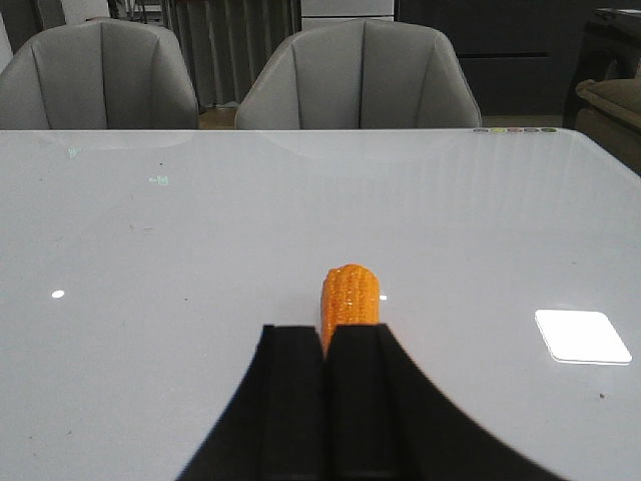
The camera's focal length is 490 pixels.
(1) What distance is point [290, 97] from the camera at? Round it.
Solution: approximately 40 inches
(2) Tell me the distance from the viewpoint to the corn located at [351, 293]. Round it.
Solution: approximately 14 inches
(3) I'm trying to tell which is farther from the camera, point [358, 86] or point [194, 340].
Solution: point [358, 86]
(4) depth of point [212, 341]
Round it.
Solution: approximately 15 inches
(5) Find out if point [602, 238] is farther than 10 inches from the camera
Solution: yep
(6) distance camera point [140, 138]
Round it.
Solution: approximately 34 inches
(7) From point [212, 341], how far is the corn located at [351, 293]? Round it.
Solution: approximately 5 inches
